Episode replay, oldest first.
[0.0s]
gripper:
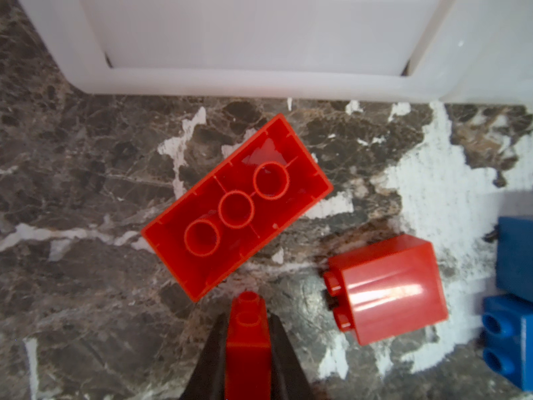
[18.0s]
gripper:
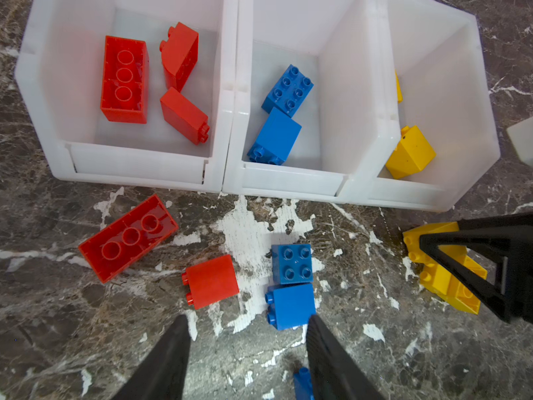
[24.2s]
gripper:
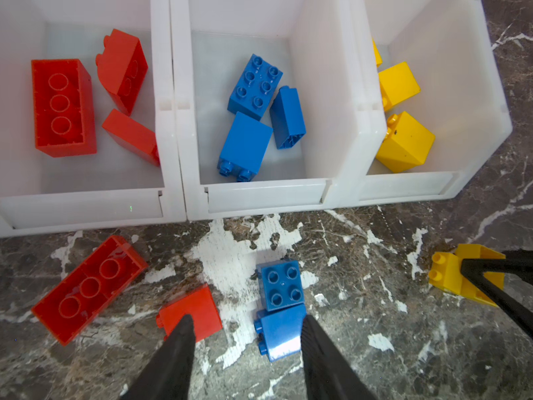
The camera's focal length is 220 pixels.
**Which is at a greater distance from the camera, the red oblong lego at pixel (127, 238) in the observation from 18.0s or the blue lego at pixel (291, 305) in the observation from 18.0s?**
blue lego

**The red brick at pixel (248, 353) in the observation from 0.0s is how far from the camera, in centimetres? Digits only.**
7.3

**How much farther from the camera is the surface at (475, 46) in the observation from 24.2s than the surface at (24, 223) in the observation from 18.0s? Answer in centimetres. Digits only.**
3.3

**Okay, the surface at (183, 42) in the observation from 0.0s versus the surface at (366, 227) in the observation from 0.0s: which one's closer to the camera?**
surface at (183, 42) in the observation from 0.0s

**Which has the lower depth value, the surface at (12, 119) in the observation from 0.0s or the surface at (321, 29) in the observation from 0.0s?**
surface at (321, 29) in the observation from 0.0s

